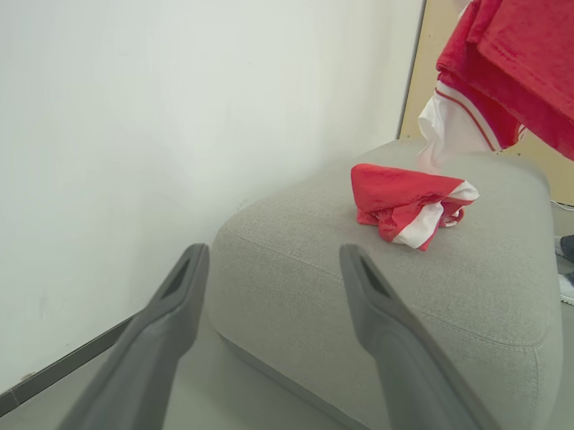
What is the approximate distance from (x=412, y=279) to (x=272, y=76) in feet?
2.494

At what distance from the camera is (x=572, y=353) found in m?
0.790

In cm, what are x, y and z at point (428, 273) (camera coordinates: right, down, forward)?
(20.0, 8.2, 46.2)

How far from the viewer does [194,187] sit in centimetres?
87.2

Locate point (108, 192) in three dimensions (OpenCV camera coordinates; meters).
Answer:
(-0.368, -0.047, 0.671)

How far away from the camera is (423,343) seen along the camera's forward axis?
0.235 ft

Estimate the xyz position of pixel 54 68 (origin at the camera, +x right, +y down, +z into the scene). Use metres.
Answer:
(-0.373, -0.237, 0.519)

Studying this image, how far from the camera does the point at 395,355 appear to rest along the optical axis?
0.075m

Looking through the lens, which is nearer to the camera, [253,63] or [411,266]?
[411,266]

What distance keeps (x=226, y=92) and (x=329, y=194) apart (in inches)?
15.76

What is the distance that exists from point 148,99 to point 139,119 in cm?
4.5

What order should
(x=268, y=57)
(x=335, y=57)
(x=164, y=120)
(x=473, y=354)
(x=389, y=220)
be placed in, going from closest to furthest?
(x=473, y=354) → (x=389, y=220) → (x=164, y=120) → (x=268, y=57) → (x=335, y=57)

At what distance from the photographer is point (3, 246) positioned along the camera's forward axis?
20.98 inches

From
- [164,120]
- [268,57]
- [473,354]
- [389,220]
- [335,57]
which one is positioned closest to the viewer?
[473,354]

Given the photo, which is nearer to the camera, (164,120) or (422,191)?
(422,191)

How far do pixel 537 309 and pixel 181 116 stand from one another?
2.449ft

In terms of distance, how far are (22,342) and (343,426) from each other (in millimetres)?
649

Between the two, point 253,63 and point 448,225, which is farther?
point 253,63

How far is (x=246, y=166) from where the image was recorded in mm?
1025

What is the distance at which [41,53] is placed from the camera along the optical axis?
0.498 m

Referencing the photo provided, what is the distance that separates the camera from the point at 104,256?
708 millimetres

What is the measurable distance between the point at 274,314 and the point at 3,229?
47.6 cm

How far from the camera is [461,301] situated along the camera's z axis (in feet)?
1.386
